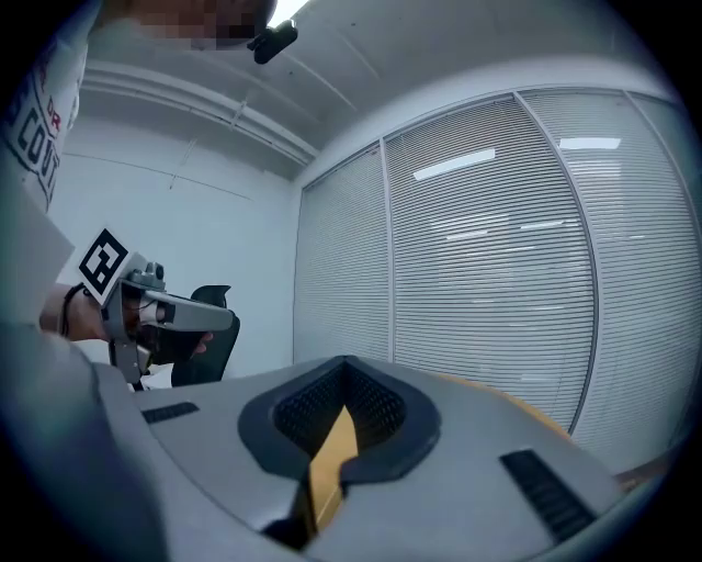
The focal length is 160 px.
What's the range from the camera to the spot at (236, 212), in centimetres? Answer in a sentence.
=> The spot at (236, 212) lies at roughly 144.6 centimetres from the camera.
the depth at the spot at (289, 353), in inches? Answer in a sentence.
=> The range from the camera to the spot at (289, 353) is 63.3 inches.
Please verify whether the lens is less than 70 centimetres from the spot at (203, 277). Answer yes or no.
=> no
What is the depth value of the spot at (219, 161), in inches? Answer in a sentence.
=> Seen from the camera, the spot at (219, 161) lies at a depth of 51.9 inches.
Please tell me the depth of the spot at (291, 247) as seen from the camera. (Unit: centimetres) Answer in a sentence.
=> From where the picture was taken, the spot at (291, 247) is about 179.6 centimetres away.
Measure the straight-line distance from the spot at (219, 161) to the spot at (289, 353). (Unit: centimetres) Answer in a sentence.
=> A straight line from the spot at (219, 161) to the spot at (289, 353) would be 225.0 centimetres long.
